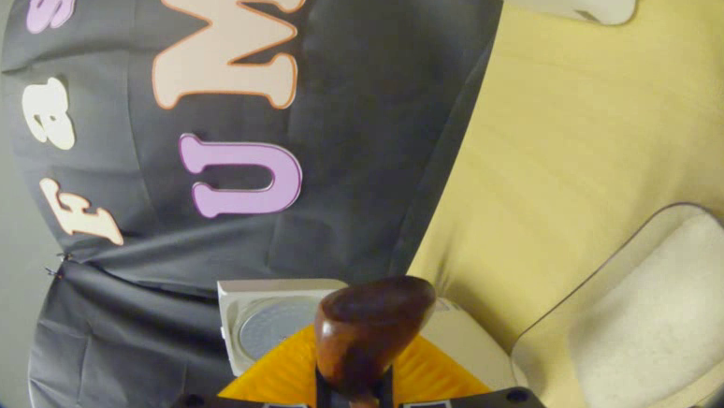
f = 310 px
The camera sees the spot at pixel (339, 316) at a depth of 7.9 cm.
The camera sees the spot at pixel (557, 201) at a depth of 33.4 cm.
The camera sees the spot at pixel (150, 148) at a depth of 60.5 cm.
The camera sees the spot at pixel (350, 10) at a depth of 48.4 cm.
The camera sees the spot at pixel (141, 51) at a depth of 44.5 cm.
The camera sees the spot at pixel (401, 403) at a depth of 7.2 cm.
